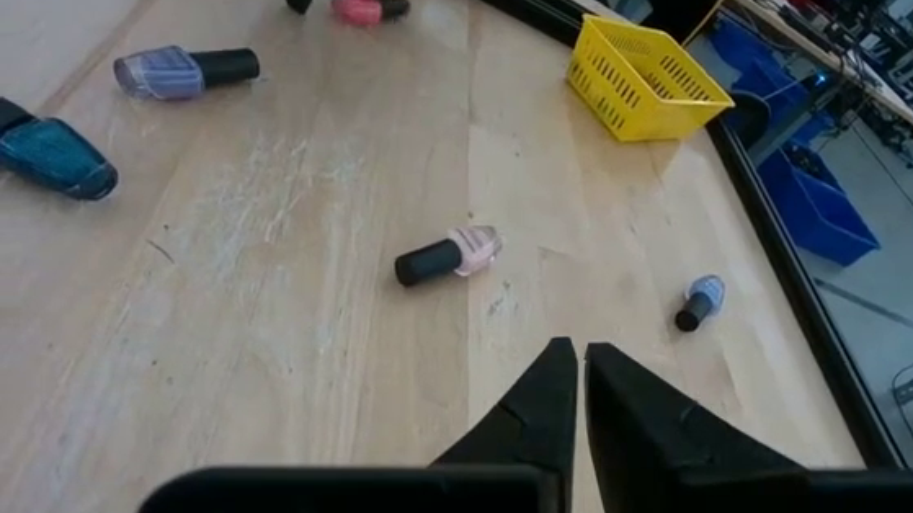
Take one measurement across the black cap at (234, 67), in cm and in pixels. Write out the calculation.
Actual span ~ 2.8 cm
Opposite edges: (201, 70), (258, 65)
Span in pixels = sqrt((258 - 201)**2 + (70 - 65)**2) = 57 px
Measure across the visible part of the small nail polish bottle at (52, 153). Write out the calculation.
Actual span ~ 2.5 cm
Opposite edges: (38, 184), (66, 125)
Span in pixels = sqrt((66 - 38)**2 + (184 - 125)**2) = 65 px
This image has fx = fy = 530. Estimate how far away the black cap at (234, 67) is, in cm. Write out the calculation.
Distance = focal length * actual span / span in pixels = 530 * 2.8 / 57 = 26.0 cm
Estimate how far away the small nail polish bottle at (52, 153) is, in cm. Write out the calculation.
Distance = focal length * actual span / span in pixels = 530 * 2.5 / 65 = 20.4 cm
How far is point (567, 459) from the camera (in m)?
0.063
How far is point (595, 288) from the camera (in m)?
0.327
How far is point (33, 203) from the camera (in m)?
0.188
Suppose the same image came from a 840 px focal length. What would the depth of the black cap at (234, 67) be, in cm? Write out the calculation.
Distance = focal length * actual span / span in pixels = 840 * 2.8 / 57 = 41.3 cm
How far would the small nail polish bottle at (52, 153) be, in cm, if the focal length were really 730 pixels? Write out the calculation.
Distance = focal length * actual span / span in pixels = 730 * 2.5 / 65 = 28.1 cm
